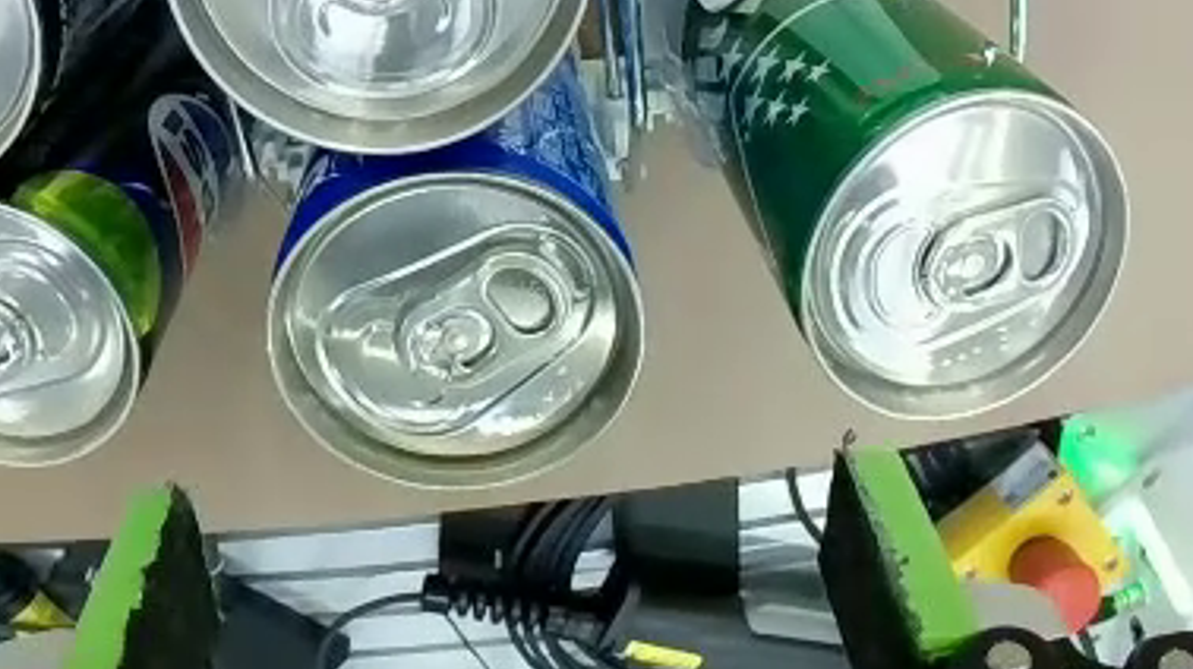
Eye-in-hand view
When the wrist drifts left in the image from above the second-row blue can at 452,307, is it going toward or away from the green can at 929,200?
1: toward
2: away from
2
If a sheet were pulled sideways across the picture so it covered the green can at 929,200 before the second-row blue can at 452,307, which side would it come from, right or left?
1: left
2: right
2
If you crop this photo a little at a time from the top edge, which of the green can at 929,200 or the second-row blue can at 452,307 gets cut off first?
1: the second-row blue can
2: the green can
2
